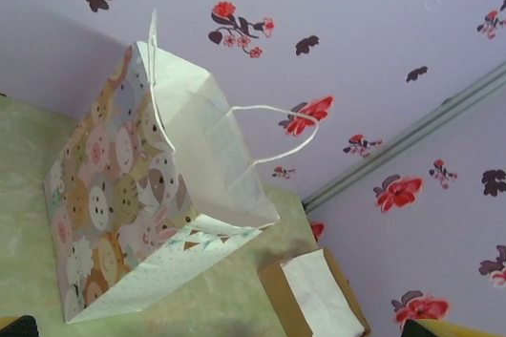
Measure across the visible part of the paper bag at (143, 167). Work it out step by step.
Actual size: about 28.7 cm
Opposite edges: (50, 228), (232, 109)
Size in the image = sqrt((232 - 50)^2 + (228 - 109)^2) = 217 px
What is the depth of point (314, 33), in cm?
61.3
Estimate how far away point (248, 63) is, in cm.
63.3
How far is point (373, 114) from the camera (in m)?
0.81
